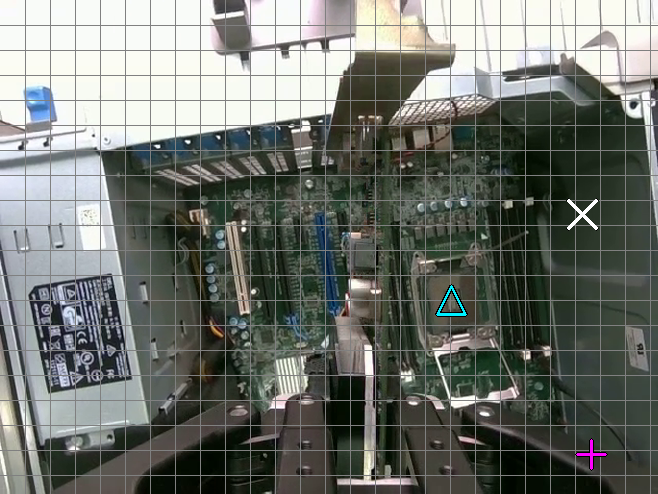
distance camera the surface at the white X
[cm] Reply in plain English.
The camera depth at the surface at the white X is 32.7 cm.

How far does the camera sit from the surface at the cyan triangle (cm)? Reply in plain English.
The surface at the cyan triangle lies at roughly 39.0 cm from the camera.

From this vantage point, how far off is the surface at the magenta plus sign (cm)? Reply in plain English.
Seen from the camera, the surface at the magenta plus sign lies at a depth of 8.3 cm.

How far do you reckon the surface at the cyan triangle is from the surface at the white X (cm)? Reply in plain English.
The distance separating the surface at the cyan triangle and the surface at the white X is roughly 13.3 cm.

